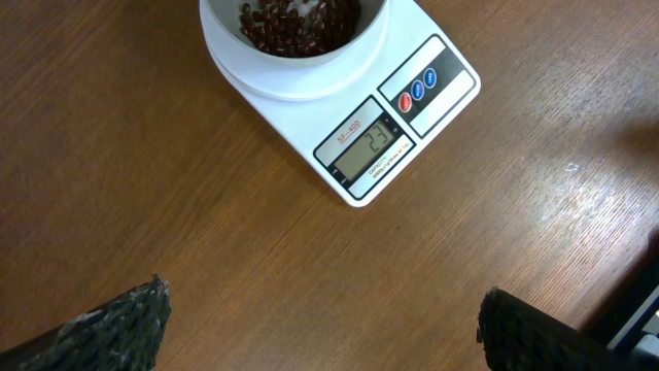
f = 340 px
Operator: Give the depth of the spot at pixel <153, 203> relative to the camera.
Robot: 28.1 cm
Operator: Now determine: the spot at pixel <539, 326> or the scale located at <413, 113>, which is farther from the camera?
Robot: the scale located at <413, 113>
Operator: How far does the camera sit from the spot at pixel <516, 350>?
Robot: 8.2 cm
